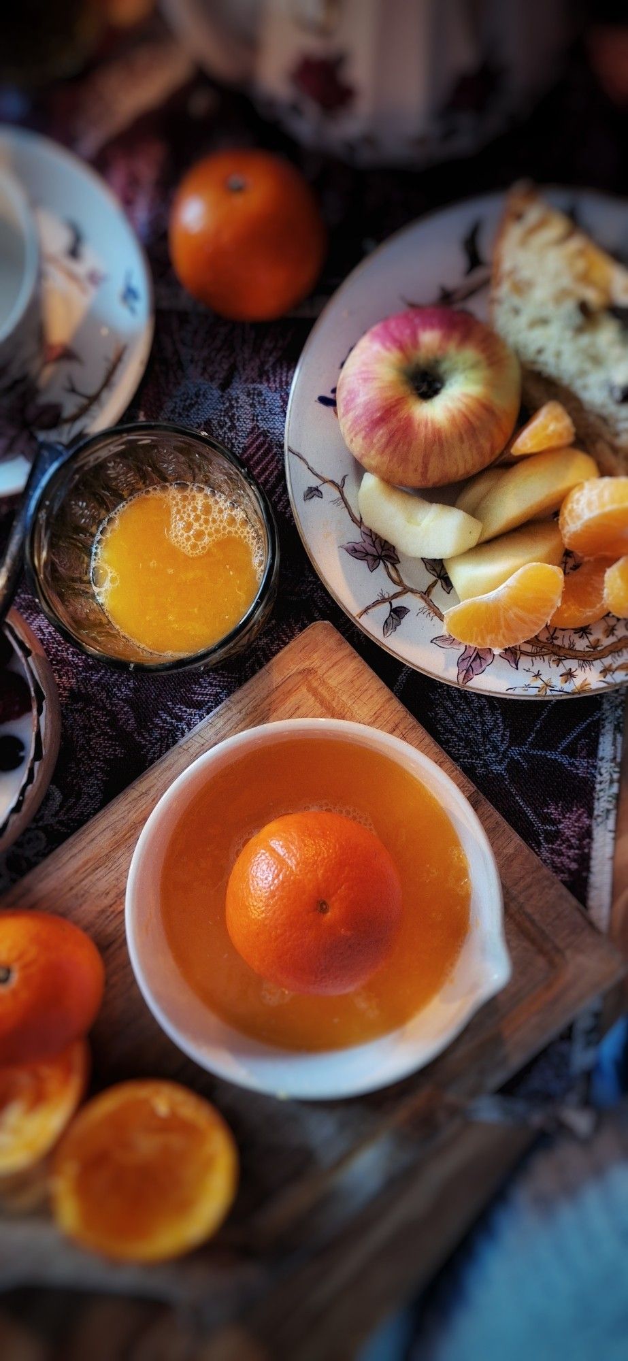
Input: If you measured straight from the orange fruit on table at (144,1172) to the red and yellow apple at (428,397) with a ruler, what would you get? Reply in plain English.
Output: The distance from the orange fruit on table at (144,1172) to the red and yellow apple at (428,397) is 28.4 cm.
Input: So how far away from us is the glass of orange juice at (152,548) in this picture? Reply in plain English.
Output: The glass of orange juice at (152,548) sits 50.8 cm from the camera.
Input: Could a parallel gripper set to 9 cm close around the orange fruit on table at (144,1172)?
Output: yes
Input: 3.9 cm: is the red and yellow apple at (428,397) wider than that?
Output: yes
